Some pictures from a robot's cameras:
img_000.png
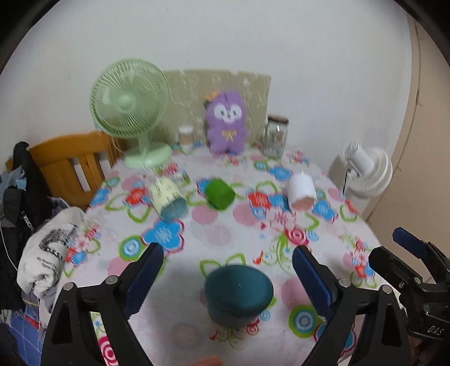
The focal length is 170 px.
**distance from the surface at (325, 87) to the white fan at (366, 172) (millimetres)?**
433 millimetres

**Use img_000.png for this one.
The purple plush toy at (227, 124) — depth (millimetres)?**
522 millimetres

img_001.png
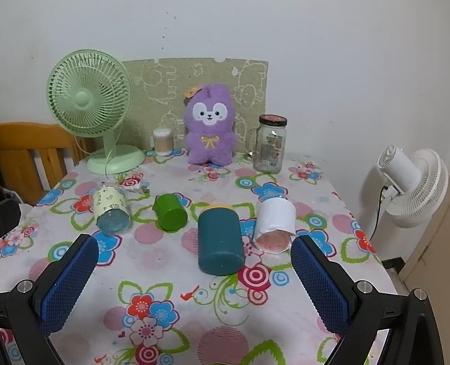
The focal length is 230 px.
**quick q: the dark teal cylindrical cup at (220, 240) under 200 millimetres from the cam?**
no

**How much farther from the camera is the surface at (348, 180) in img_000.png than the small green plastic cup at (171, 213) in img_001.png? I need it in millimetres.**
318 millimetres

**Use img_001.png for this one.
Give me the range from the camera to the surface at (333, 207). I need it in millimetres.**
477 millimetres

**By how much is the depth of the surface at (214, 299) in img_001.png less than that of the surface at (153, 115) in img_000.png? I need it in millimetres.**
107 millimetres

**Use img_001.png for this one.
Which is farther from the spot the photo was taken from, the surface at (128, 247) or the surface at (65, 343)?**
the surface at (128, 247)

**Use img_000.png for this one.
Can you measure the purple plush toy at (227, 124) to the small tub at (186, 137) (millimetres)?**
155 millimetres

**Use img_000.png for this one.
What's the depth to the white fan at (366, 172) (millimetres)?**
623 millimetres

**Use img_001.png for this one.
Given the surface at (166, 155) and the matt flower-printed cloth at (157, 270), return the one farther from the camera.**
the surface at (166, 155)

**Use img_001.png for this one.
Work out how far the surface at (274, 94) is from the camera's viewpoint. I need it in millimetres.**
644 millimetres

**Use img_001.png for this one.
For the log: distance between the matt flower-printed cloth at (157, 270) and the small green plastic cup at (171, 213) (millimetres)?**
99 millimetres

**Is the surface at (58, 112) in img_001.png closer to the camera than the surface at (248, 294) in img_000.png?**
no

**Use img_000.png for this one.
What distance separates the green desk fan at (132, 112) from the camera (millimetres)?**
344 millimetres

